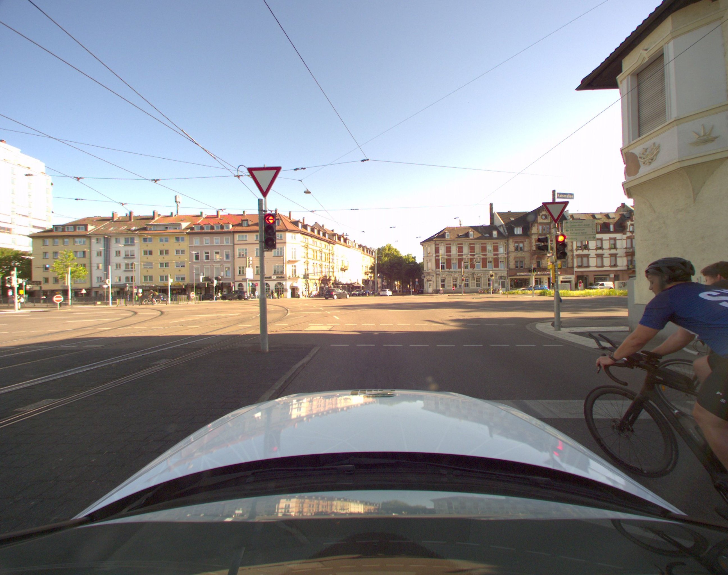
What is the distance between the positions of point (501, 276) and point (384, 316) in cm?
5187

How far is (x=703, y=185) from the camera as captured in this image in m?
5.94

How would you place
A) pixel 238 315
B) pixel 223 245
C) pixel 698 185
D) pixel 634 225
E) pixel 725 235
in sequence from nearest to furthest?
pixel 725 235, pixel 698 185, pixel 634 225, pixel 238 315, pixel 223 245

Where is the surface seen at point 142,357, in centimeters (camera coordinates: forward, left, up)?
(593, 493, -154)

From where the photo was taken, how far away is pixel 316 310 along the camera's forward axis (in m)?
17.2

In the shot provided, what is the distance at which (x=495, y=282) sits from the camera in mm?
57170

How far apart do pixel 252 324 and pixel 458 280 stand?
171 feet

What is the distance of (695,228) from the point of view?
241 inches

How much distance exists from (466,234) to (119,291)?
76.6 metres

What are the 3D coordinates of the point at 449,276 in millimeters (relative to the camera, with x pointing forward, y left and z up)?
(57435, -16888, 2039)

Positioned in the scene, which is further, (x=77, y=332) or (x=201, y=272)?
(x=201, y=272)

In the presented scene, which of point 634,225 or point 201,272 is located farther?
point 201,272

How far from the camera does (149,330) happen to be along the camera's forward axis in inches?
405

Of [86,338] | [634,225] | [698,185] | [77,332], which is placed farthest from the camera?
[77,332]

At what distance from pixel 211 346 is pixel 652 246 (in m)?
11.7

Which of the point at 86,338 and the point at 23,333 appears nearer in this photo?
the point at 86,338

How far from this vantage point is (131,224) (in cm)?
6155

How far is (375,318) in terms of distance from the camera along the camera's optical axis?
41.7 feet

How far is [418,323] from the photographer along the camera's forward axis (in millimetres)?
11028

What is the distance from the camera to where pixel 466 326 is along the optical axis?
1023cm

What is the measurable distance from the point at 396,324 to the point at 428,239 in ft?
167

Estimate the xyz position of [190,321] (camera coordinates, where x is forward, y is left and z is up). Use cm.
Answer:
(1276, 839, -166)

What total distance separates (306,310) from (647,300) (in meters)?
16.8
